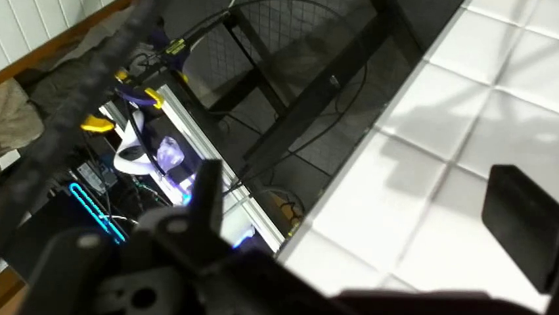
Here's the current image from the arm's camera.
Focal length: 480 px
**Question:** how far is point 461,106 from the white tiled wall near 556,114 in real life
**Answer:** 5.3 cm

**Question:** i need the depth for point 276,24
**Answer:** 184.8 cm

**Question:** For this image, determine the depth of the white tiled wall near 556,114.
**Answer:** 28.1 cm

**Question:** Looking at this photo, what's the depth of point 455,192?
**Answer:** 24.7 cm

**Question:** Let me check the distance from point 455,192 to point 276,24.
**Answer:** 169.1 cm

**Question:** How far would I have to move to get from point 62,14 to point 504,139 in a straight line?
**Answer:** 162.0 cm

